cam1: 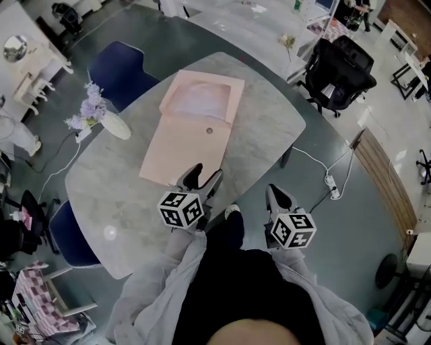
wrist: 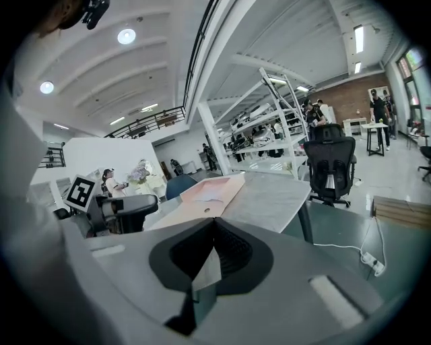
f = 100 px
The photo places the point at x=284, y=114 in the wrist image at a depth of 0.96 m.
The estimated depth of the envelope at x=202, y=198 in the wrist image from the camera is 0.57 m.
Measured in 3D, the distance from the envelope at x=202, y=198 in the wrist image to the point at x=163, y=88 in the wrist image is 7.54 m.
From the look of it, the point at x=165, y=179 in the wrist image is 3.20 m from the camera.
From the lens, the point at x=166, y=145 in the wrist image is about 5.11 m away.
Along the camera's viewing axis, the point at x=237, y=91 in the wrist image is 3.13 m out.
